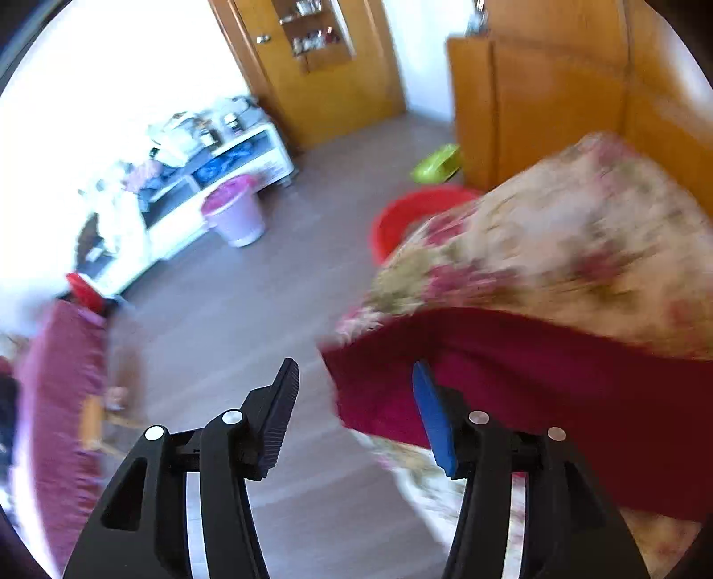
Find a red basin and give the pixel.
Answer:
[401, 218]

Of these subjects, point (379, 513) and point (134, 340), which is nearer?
point (379, 513)

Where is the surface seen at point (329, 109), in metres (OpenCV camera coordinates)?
(-0.185, -1.252, 1.507)

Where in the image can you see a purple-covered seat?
(63, 401)

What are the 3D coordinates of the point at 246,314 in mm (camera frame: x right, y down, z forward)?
(-419, 60, 986)

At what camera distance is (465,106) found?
69.1 cm

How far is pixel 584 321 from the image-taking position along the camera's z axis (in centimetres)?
14.6

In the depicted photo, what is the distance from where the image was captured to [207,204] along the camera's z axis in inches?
42.97

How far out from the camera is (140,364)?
39.22 inches

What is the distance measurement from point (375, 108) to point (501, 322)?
2004mm

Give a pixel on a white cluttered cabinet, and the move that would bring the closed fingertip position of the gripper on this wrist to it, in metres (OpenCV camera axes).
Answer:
[210,174], offset (-0.781, -0.694, 1.076)

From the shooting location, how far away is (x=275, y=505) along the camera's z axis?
58.4 centimetres

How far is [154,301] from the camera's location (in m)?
1.220

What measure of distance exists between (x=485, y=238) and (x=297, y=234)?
3.535 ft

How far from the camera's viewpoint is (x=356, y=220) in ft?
3.707

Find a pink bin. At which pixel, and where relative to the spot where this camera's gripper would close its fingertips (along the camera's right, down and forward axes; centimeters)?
[234,216], offset (-53.0, -38.9, 94.3)

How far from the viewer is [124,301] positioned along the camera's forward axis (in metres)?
1.349

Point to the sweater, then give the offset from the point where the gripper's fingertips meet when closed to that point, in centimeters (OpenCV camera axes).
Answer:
(557, 379), offset (11.7, 1.2, -0.7)

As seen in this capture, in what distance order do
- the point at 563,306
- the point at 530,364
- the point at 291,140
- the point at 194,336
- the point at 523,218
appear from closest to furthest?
the point at 530,364 < the point at 563,306 < the point at 523,218 < the point at 194,336 < the point at 291,140

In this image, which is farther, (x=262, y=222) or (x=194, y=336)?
(x=262, y=222)

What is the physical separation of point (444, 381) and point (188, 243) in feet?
5.543

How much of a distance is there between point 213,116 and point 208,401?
1372mm
